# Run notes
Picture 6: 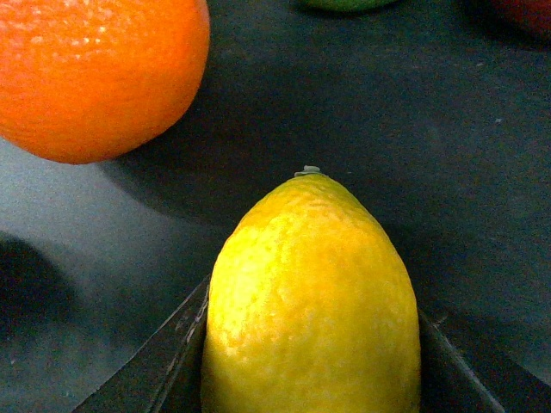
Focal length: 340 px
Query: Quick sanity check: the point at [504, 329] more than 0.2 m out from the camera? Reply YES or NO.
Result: NO
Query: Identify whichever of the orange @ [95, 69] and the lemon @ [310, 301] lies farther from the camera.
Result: The orange
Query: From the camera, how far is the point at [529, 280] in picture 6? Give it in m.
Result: About 0.114 m
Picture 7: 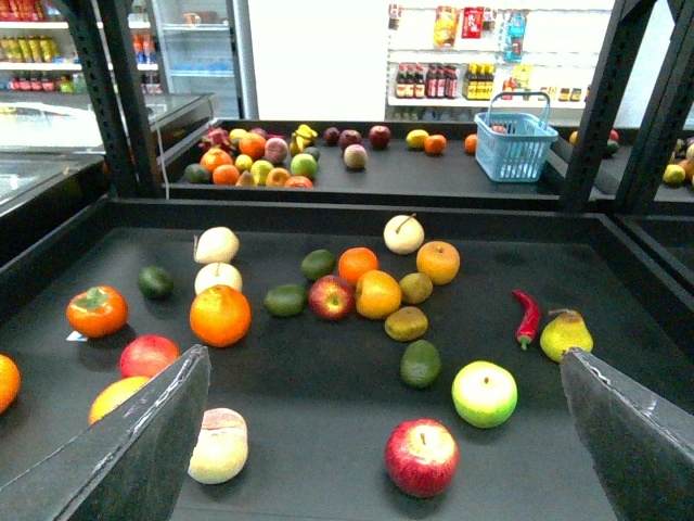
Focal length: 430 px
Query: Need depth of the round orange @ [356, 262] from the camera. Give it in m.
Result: About 0.823 m
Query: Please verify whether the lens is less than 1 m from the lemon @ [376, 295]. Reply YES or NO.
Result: YES
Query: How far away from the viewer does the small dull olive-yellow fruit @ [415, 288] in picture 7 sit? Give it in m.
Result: About 0.793 m
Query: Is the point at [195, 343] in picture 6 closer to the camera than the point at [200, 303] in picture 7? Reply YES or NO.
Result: YES
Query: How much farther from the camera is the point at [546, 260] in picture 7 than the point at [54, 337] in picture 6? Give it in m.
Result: 0.798 m
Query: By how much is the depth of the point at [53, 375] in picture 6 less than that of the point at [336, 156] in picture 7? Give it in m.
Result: 1.407 m
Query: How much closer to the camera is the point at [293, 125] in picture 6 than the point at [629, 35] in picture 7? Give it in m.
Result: 0.673 m
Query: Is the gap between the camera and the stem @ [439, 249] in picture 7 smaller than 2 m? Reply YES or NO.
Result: YES
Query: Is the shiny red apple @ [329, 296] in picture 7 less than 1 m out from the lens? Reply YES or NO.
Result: YES
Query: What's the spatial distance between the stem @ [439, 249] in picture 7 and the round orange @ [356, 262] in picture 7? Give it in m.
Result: About 0.173 m
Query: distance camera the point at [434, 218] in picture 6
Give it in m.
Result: About 0.123 m
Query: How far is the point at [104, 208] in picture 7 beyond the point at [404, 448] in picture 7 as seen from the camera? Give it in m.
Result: About 0.541 m
